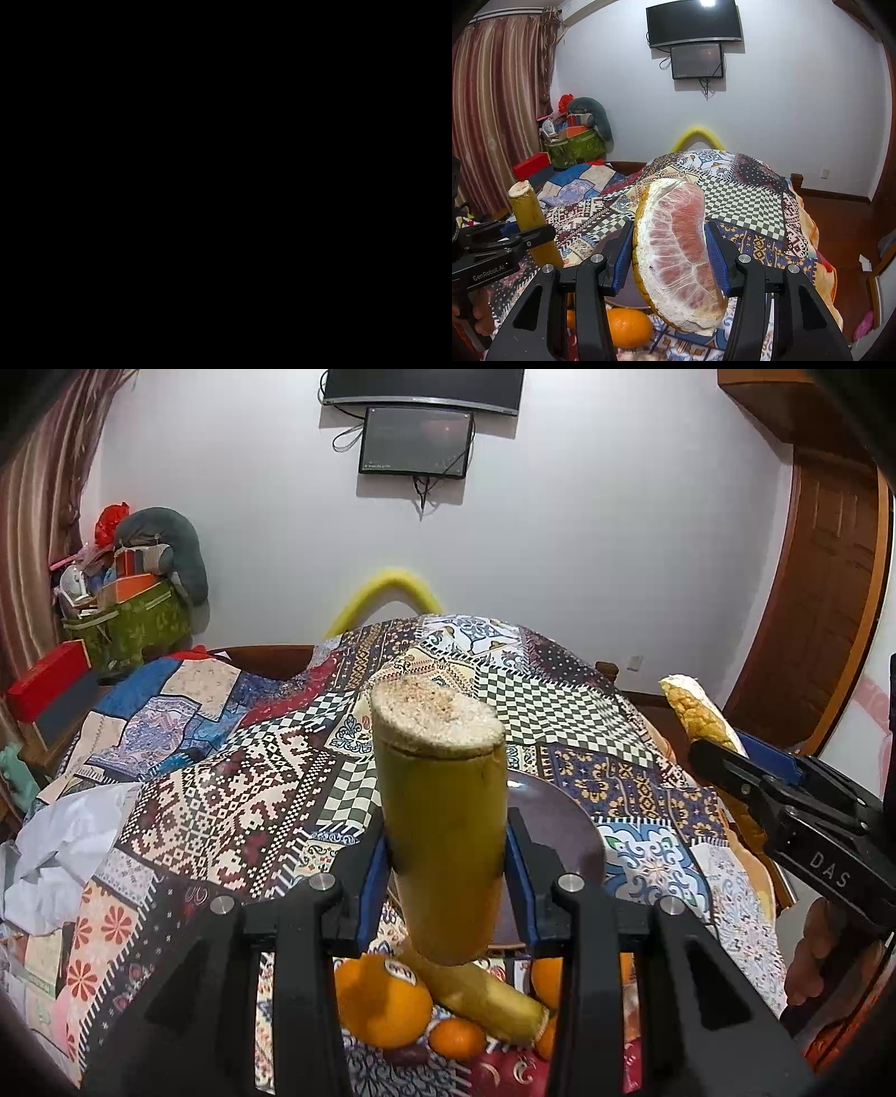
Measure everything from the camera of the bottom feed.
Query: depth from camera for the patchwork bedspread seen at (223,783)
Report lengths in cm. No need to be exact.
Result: ~28cm
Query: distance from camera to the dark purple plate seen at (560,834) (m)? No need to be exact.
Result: ~0.30m
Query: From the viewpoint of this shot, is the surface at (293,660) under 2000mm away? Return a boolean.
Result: true
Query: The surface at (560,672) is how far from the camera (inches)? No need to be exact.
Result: ~24in
